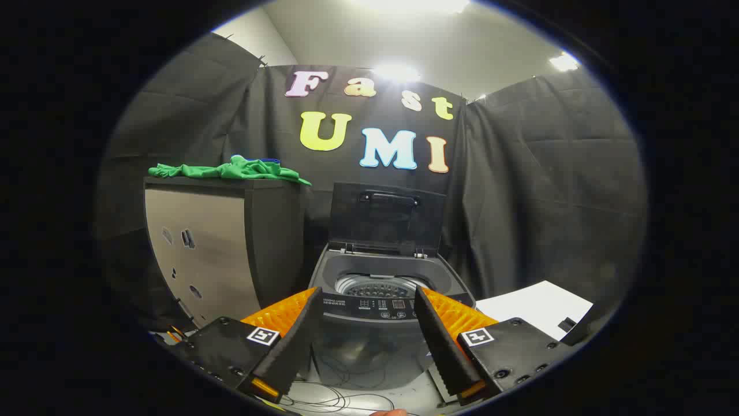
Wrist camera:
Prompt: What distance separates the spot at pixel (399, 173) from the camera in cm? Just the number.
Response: 113.1

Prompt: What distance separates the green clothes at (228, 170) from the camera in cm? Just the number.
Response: 19.6

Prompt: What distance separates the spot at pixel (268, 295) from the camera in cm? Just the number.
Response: 27.9

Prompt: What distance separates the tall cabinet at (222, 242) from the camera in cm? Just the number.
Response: 22.5

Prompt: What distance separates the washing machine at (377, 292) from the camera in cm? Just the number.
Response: 49.1

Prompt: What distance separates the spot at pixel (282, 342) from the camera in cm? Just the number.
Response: 5.9

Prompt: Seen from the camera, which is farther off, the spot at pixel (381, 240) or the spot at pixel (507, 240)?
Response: spot at pixel (507, 240)

